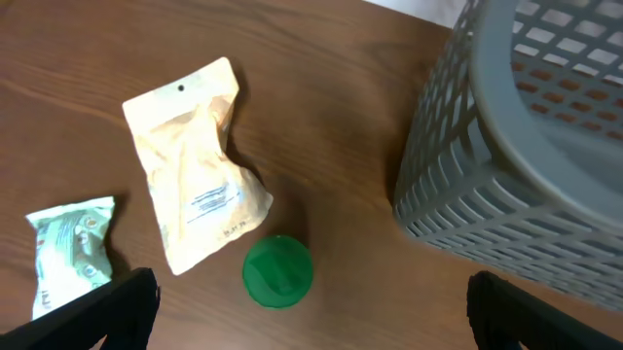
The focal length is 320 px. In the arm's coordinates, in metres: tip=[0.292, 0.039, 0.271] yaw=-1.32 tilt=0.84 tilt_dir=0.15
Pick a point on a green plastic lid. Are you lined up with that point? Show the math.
Green plastic lid: at (277, 272)
Spot straight below the gripper: (283, 296)
Error right in the picture ~ -0.006 m
Error up in the picture ~ 0.020 m
Picture right, in the arm's axes = (cos(yaw), sin(yaw)) = (cos(-1.32), sin(-1.32)) = (0.248, -0.969)
Picture up, in the arm's axes = (-sin(yaw), cos(yaw)) = (0.969, 0.248)
Move = error right * picture right + error up * picture up = -0.006 * (0.248, -0.969) + 0.020 * (0.969, 0.248) = (0.018, 0.011) m
New position = tip + move = (0.292, 0.039) + (0.018, 0.011) = (0.310, 0.050) m
Length of the move = sqrt(0.018**2 + 0.011**2) = 0.021 m
Lined up (within 0.02 m)? 0.021 >= 0.02, so no
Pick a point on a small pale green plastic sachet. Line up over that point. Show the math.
Small pale green plastic sachet: at (71, 255)
Spot straight below the gripper: (283, 296)
Error right in the picture ~ -0.204 m
Error up in the picture ~ 0.033 m
Picture right, in the arm's axes = (cos(yaw), sin(yaw)) = (cos(-1.32), sin(-1.32)) = (0.248, -0.969)
Picture up, in the arm's axes = (-sin(yaw), cos(yaw)) = (0.969, 0.248)
Move = error right * picture right + error up * picture up = -0.204 * (0.248, -0.969) + 0.033 * (0.969, 0.248) = (-0.019, 0.206) m
New position = tip + move = (0.292, 0.039) + (-0.019, 0.206) = (0.273, 0.245) m
Length of the move = sqrt((-0.019)**2 + 0.206**2) = 0.207 m
Lined up to begin with (within 0.02 m)? 0.207 >= 0.02, so no
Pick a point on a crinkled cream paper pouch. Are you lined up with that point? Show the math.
Crinkled cream paper pouch: at (196, 165)
Spot straight below the gripper: (283, 296)
Error right in the picture ~ -0.105 m
Error up in the picture ~ 0.138 m
Picture right, in the arm's axes = (cos(yaw), sin(yaw)) = (cos(-1.32), sin(-1.32)) = (0.248, -0.969)
Picture up, in the arm's axes = (-sin(yaw), cos(yaw)) = (0.969, 0.248)
Move = error right * picture right + error up * picture up = -0.105 * (0.248, -0.969) + 0.138 * (0.969, 0.248) = (0.108, 0.136) m
New position = tip + move = (0.292, 0.039) + (0.108, 0.136) = (0.400, 0.175) m
Length of the move = sqrt(0.108**2 + 0.136**2) = 0.174 m
Lined up (within 0.02 m)? 0.174 >= 0.02, so no
